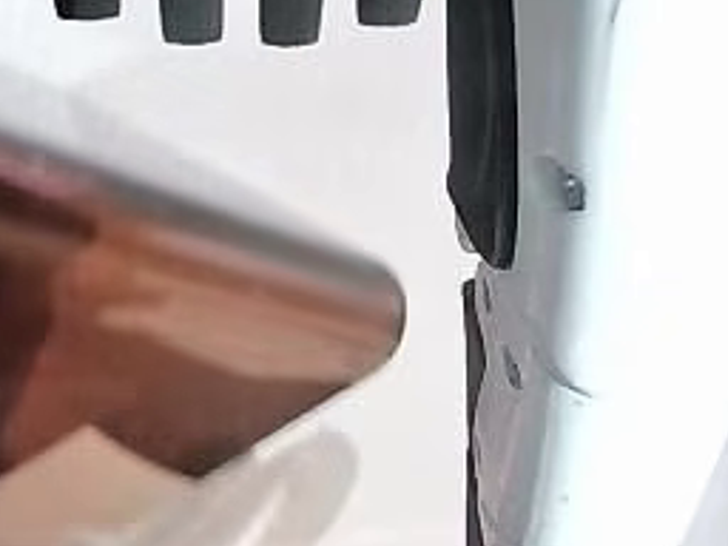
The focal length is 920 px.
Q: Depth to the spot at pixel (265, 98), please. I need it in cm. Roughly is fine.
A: Approx. 74 centimeters
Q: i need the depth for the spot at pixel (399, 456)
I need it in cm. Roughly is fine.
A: Approx. 95 centimeters
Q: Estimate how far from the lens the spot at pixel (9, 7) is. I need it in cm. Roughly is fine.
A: Approx. 56 centimeters
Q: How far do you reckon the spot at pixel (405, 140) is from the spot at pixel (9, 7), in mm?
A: Approx. 415 millimeters
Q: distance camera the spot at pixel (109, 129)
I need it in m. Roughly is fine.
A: Approx. 0.64 meters
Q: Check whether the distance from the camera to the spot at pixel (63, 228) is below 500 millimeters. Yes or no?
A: Yes
